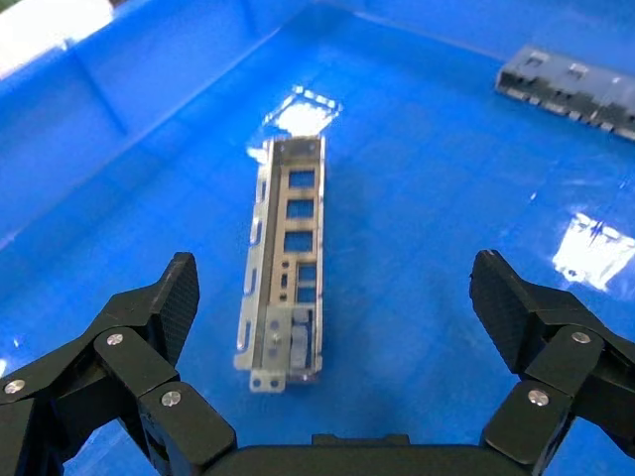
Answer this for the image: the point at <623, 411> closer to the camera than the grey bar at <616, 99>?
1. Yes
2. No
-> 1
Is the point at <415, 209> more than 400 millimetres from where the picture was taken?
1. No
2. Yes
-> 1
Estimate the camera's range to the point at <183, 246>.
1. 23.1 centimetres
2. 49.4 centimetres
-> 1
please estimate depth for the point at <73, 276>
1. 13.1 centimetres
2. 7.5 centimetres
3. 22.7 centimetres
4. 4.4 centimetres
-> 3
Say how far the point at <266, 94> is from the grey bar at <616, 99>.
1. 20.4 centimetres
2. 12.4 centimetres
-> 1
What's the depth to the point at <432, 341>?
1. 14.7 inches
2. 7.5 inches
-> 2
